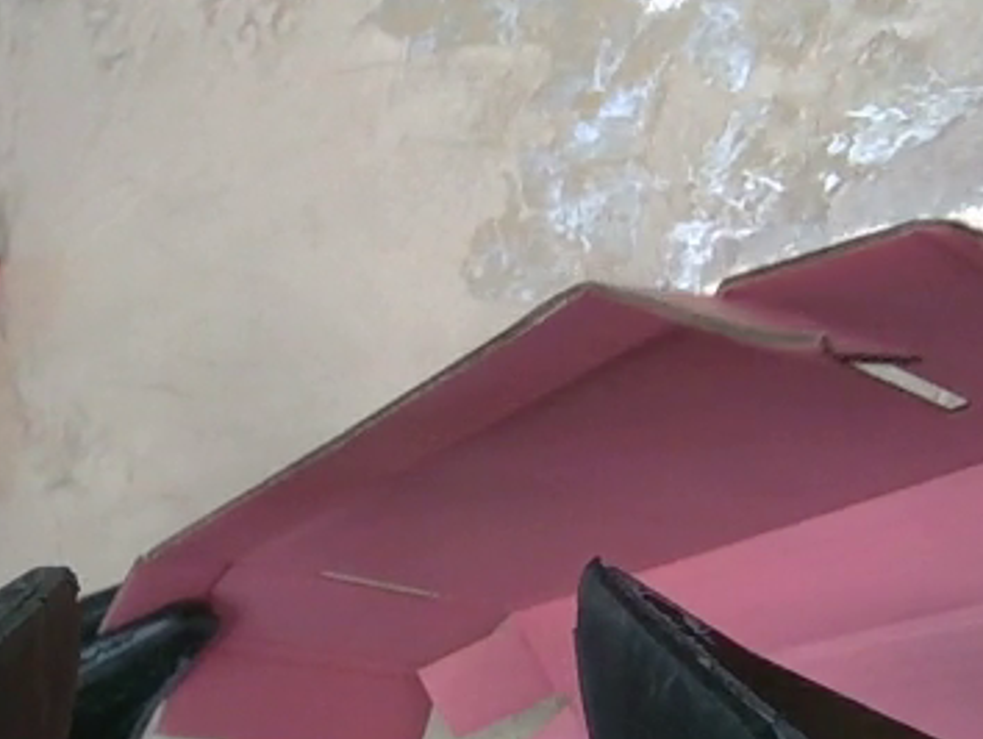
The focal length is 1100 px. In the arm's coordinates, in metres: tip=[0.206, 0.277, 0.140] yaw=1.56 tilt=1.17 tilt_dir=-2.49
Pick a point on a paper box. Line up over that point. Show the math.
Paper box: at (901, 459)
Where the gripper would land: (768, 539)
Offset right in the image ≈ 0.027 m
Offset up in the image ≈ 0.017 m
Image right, in the arm's axes = (cos(yaw), sin(yaw)) = (cos(1.56), sin(1.56)) = (0.011, 1.000)
Image up, in the arm's axes = (-sin(yaw), cos(yaw)) = (-1.000, 0.011)
Move = offset right · image right + offset up · image up = 0.027 · (0.011, 1.000) + 0.017 · (-1.000, 0.011) = (-0.017, 0.027) m
New position = tip + move = (0.206, 0.277) + (-0.017, 0.027) = (0.189, 0.304) m
Length of the move = √((-0.017)² + 0.027²) = 0.032 m
Lined up already (within 0.02 m)? 0.032 ≥ 0.02, so no
